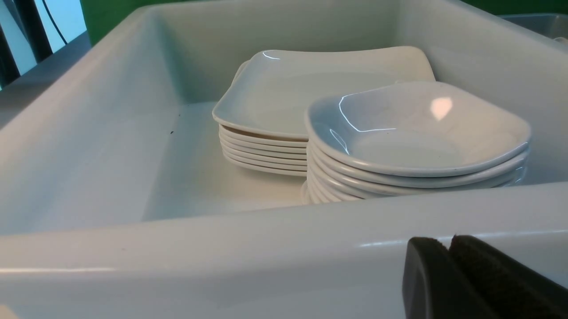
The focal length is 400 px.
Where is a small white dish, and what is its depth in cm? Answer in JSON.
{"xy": [415, 129], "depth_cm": 29.8}
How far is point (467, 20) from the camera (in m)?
0.423
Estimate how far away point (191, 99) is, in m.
0.611
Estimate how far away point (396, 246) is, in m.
0.134
